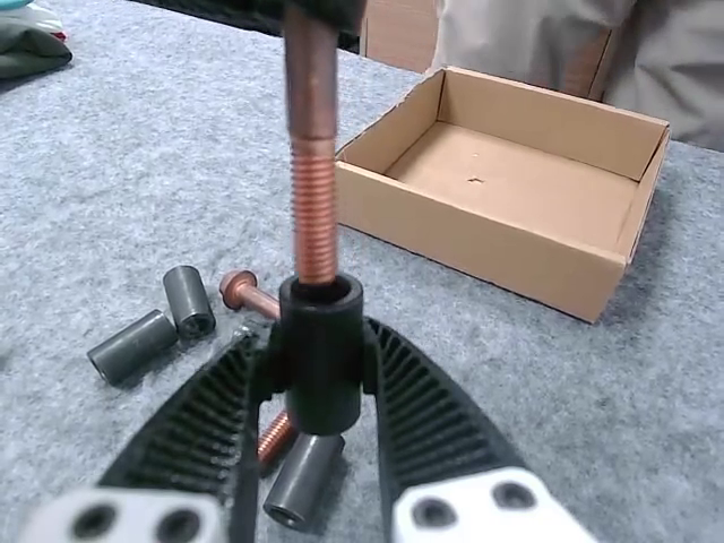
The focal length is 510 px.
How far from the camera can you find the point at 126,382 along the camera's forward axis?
0.223 meters

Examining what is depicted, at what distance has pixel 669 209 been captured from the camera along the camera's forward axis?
0.318m

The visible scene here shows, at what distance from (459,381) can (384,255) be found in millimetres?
86

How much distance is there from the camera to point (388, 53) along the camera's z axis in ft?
3.173

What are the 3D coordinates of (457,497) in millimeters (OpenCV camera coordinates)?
(15, 35, 77)

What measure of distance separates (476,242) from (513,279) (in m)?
0.027

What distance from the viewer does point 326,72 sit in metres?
0.096

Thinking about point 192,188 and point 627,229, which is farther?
point 192,188

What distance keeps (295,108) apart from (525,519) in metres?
0.080

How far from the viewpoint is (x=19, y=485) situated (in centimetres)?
19.1

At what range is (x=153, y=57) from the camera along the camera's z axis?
464mm

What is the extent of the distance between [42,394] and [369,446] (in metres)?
0.140

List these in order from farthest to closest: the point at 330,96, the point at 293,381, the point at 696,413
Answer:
the point at 696,413 → the point at 293,381 → the point at 330,96

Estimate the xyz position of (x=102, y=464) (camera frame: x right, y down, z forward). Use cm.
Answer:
(-9.7, 7.6, 19.8)

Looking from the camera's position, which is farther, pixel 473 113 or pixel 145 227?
pixel 473 113

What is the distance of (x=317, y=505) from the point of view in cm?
18.1

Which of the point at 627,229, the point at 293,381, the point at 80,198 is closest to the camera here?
the point at 293,381

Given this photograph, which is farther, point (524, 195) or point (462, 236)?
point (524, 195)

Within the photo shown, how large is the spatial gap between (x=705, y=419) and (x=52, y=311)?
298 mm

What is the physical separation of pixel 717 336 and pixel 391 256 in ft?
0.533

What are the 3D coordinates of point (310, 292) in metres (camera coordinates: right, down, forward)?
(-0.010, 0.006, 0.115)

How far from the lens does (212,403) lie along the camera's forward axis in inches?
3.87

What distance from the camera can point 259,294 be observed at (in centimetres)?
24.6
